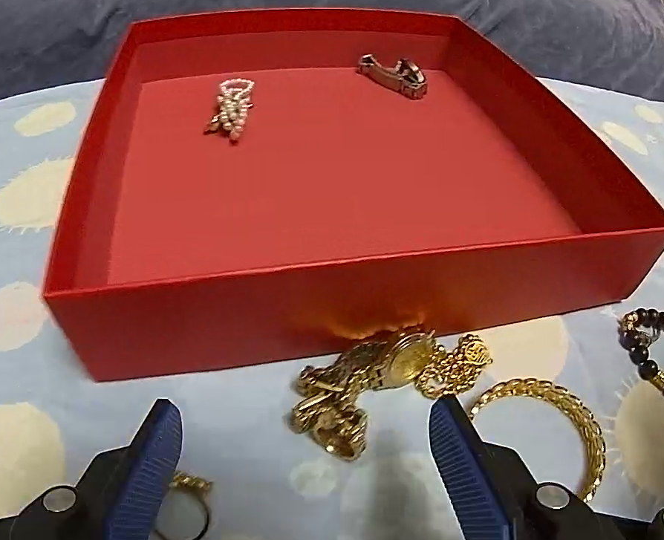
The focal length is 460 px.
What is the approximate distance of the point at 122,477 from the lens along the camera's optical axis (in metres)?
0.07

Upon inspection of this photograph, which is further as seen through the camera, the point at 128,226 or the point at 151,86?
the point at 151,86

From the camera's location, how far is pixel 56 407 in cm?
13.6

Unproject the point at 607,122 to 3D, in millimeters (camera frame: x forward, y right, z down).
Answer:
(338, 243, -132)

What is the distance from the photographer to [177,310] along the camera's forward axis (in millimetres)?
127

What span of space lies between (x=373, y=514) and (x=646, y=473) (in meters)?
0.11

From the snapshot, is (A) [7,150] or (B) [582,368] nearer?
(B) [582,368]

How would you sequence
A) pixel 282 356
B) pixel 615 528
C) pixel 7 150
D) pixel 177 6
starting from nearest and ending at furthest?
pixel 615 528 → pixel 282 356 → pixel 7 150 → pixel 177 6

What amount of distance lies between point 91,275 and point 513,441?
164mm

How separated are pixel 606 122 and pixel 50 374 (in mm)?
427

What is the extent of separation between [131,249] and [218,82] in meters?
0.16

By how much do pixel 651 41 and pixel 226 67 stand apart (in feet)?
3.47

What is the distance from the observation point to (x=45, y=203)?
20.4 centimetres

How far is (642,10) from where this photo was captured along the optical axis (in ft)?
2.73

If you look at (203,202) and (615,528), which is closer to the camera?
(615,528)

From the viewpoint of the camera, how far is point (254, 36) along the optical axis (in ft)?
0.96

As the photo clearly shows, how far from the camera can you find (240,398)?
14.8 centimetres

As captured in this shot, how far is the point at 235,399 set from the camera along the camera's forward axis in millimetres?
148

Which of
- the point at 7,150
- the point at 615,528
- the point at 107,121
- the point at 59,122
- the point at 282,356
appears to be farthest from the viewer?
the point at 59,122

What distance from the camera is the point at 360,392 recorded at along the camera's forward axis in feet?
0.49

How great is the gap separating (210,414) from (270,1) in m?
0.72

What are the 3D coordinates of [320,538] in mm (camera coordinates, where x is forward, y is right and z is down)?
(120, -3, 79)

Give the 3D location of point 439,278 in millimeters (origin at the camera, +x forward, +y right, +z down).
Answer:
(145, 34, 3)
